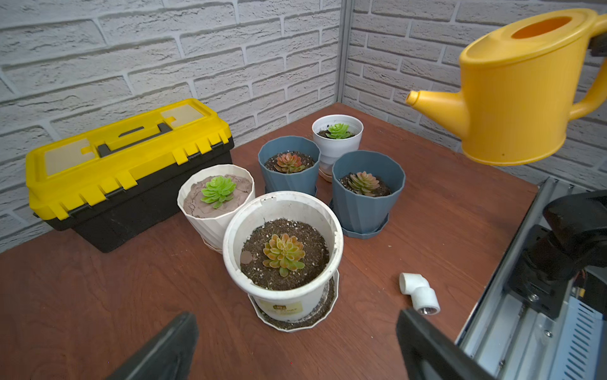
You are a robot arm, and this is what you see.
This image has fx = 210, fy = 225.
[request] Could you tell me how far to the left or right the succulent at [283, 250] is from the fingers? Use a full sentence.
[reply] The side-to-side move that centers the gripper on the succulent at [283, 250] is 22 mm to the left.
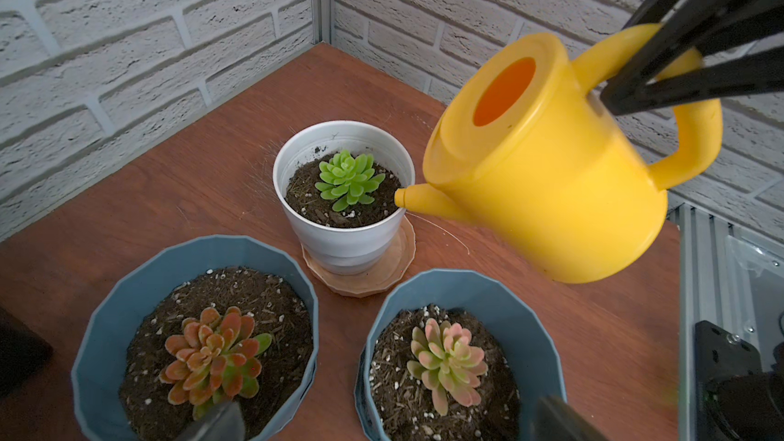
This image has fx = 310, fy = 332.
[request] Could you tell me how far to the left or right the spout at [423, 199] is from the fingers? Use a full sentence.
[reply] The side-to-side move that centers the gripper on the spout at [423, 199] is 20 mm to the right.
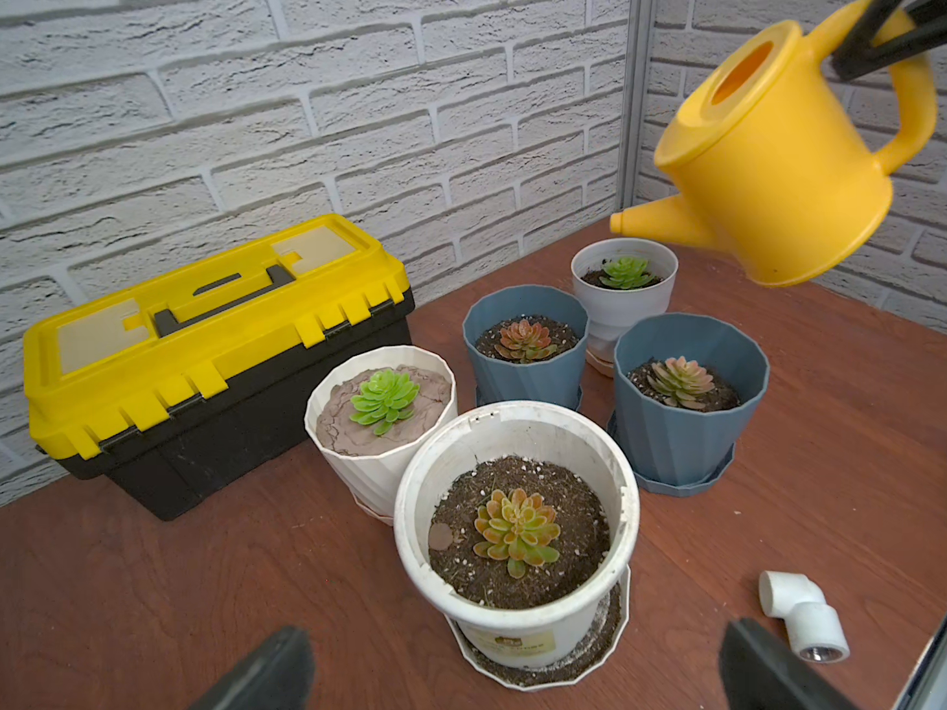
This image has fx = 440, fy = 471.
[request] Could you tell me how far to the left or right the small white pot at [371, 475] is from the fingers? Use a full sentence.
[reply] The side-to-side move that centers the gripper on the small white pot at [371, 475] is 127 mm to the left.
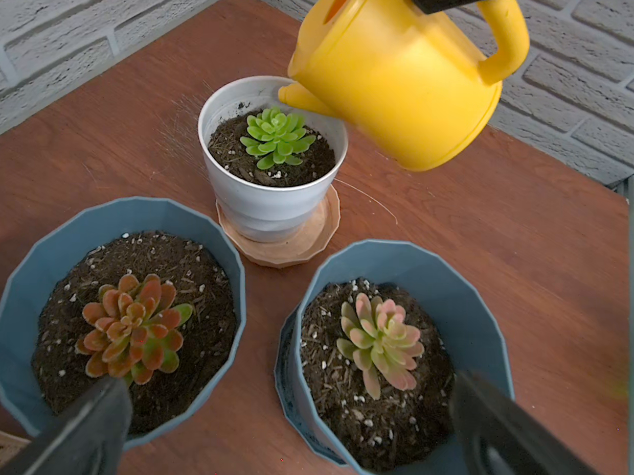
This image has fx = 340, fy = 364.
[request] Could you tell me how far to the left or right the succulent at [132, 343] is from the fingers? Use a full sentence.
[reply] The side-to-side move that centers the gripper on the succulent at [132, 343] is 100 mm to the left.
